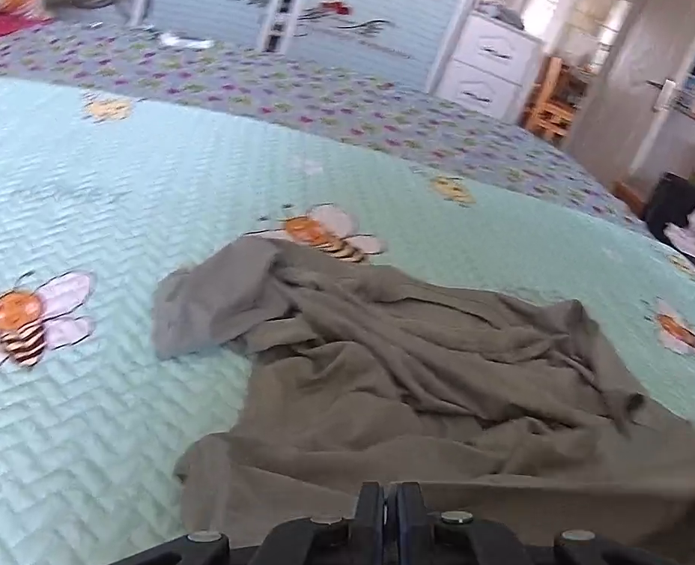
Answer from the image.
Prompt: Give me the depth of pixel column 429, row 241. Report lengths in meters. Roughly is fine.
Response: Approx. 0.71 meters.

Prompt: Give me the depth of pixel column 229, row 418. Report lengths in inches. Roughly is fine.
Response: Approx. 14 inches.

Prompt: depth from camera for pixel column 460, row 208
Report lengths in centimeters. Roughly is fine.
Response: Approx. 86 centimeters.

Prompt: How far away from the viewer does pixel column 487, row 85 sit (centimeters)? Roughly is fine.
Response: Approx. 247 centimeters.

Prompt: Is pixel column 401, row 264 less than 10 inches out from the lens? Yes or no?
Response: No.

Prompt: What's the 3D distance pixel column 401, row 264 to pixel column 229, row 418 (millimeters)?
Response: Approx. 322 millimeters.

